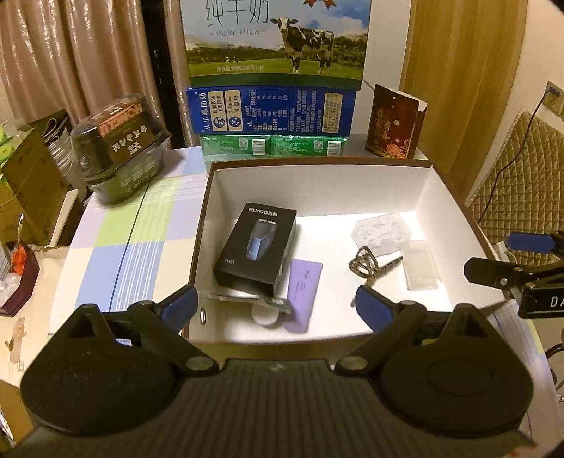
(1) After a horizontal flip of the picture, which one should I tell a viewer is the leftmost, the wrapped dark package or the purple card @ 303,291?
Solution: the purple card
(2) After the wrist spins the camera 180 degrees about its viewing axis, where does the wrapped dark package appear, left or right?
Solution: right
